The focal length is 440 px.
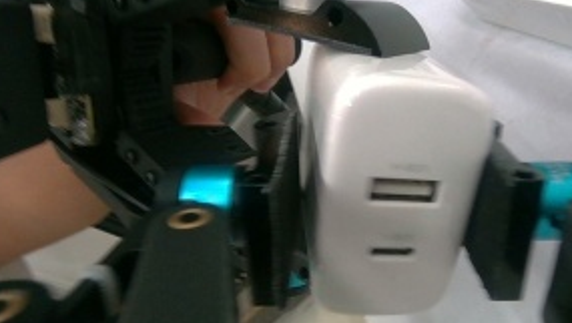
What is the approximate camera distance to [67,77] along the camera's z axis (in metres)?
0.138

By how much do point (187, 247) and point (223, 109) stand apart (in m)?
0.133

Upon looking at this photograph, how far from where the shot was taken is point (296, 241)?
0.094m

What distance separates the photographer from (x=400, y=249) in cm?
7.8

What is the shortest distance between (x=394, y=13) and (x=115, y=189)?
0.336 feet

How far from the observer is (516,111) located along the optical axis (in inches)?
6.75

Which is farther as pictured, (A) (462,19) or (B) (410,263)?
(A) (462,19)

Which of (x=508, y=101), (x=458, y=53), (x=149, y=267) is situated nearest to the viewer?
(x=149, y=267)

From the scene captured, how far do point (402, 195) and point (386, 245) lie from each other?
0.036ft

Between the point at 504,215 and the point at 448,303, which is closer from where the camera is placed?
the point at 504,215

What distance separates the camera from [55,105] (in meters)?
0.146

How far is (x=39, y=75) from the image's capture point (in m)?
0.140

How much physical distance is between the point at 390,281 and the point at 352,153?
29 millimetres

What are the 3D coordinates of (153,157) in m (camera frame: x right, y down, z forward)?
(-0.039, -0.001, 0.136)

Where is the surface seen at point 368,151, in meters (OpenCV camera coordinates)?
(0.013, -0.002, 0.069)

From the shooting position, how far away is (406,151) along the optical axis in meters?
0.069

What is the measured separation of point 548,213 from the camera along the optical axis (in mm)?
75

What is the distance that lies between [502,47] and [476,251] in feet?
0.500

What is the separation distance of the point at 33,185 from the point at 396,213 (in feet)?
0.844

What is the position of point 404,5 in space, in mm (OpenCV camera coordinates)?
(84, -111, 302)

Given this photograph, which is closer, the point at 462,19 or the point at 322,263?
the point at 322,263

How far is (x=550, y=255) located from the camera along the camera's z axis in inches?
4.99

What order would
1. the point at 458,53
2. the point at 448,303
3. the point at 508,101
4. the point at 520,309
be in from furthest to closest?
the point at 458,53 > the point at 508,101 > the point at 448,303 > the point at 520,309
